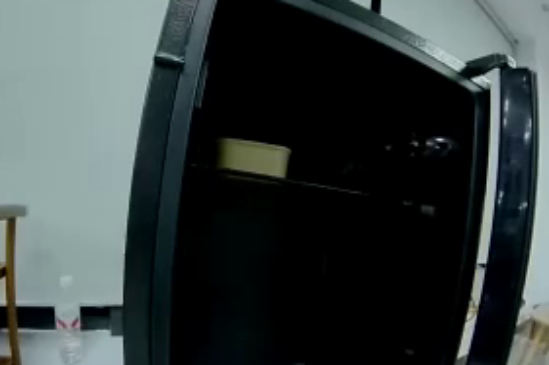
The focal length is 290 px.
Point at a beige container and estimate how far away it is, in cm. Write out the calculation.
Location: (239, 155)
Edge pixels: (220, 152), (285, 162)
Size in the image = sqrt((285 - 220)^2 + (162 - 152)^2) = 66 px
True size ≈ 8.6 cm
Depth = focal length * true size / size in the image = 290 * 8.6 / 66 = 37.8 cm
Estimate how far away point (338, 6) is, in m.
0.241
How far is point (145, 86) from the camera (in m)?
0.736
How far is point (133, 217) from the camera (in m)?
0.191
